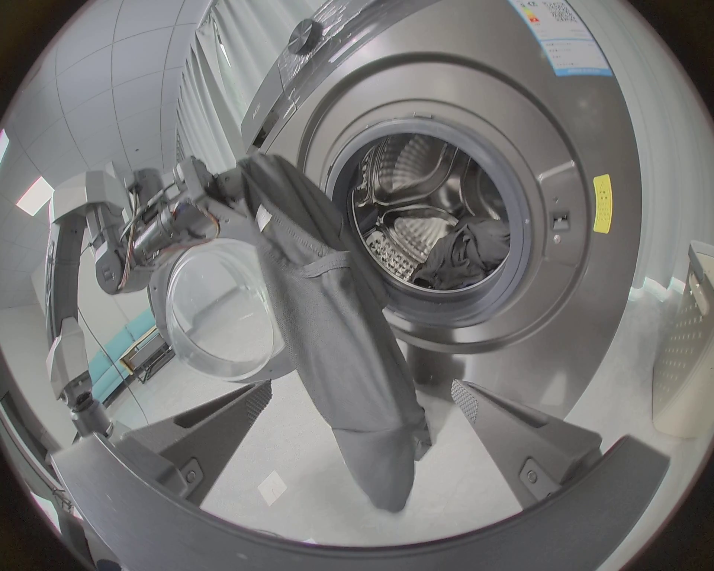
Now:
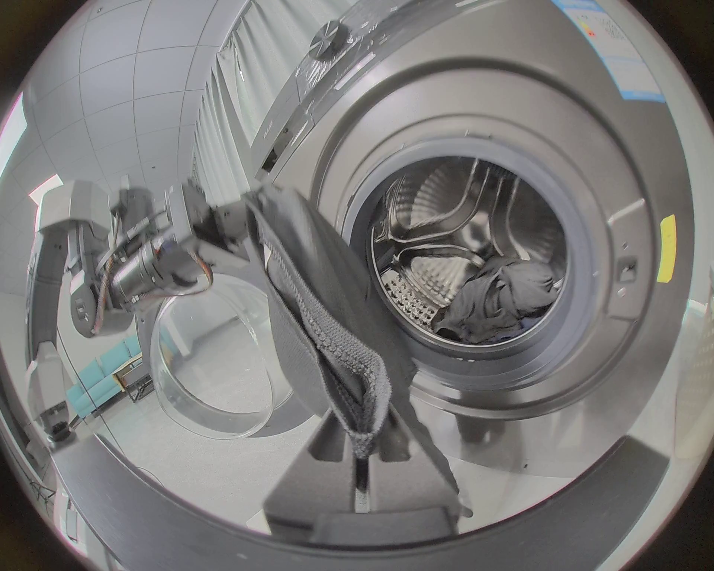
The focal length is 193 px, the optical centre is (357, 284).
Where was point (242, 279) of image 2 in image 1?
[244, 242]
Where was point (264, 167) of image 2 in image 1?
[255, 144]
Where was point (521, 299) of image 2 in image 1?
[485, 252]
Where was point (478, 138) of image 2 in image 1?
[423, 118]
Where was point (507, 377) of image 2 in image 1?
[465, 313]
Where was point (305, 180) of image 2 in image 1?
[292, 153]
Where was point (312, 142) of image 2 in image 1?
[296, 122]
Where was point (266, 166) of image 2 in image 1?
[256, 142]
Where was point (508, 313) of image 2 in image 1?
[474, 263]
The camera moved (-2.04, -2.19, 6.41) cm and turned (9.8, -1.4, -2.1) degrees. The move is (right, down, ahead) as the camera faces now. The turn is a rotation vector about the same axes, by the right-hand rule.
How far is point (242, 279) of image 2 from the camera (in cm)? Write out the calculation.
Same point in image 1: (244, 242)
Lens distortion: too large to triangulate
Depth by eye ≈ 28.1 cm
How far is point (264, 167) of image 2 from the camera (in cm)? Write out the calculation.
Same point in image 1: (255, 144)
Lens distortion: too large to triangulate
Depth by eye ≈ 31.5 cm
